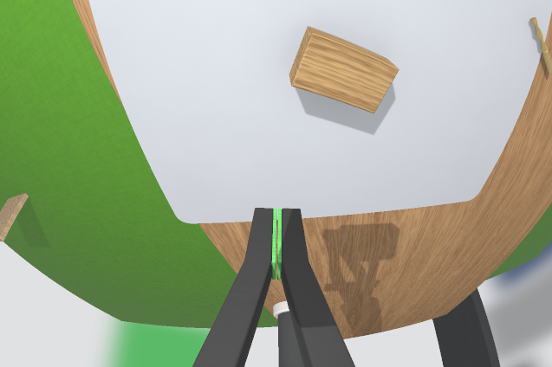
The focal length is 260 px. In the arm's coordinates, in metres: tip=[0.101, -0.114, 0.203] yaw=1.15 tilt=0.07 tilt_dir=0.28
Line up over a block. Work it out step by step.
Block: pixel (341, 70)
Going straight down, the gripper lands at: (273, 105)
Error right in the picture ≈ 0.042 m
Error up in the picture ≈ 0.038 m
Picture right, in the arm's axes = (cos(yaw), sin(yaw)) = (cos(1.15), sin(1.15)) = (0.408, 0.913)
Picture up, in the arm's axes = (-sin(yaw), cos(yaw)) = (-0.913, 0.408)
Move = error right × picture right + error up × picture up = 0.042 × (0.408, 0.913) + 0.038 × (-0.913, 0.408) = (-0.018, 0.054) m
Target = tip + move = (0.101, -0.114) + (-0.018, 0.054) = (0.083, -0.060) m
Distance to move = √((-0.018)² + 0.054²) = 0.057 m
Lined up already (within 0.02 m)? 0.057 ≥ 0.02, so no
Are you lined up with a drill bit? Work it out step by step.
Drill bit: pixel (542, 50)
Going straight down, the gripper lands at: (273, 105)
Error right in the picture ≈ 0.251 m
Error up in the picture ≈ 0.088 m
Picture right, in the arm's axes = (cos(yaw), sin(yaw)) = (cos(1.15), sin(1.15)) = (0.408, 0.913)
Picture up, in the arm's axes = (-sin(yaw), cos(yaw)) = (-0.913, 0.408)
Move = error right × picture right + error up × picture up = 0.251 × (0.408, 0.913) + 0.088 × (-0.913, 0.408) = (0.022, 0.265) m
Target = tip + move = (0.101, -0.114) + (0.022, 0.265) = (0.123, 0.151) m
Distance to move = √(0.022² + 0.265²) = 0.266 m
Lined up (within 0.02 m)? 0.266 ≥ 0.02, so no
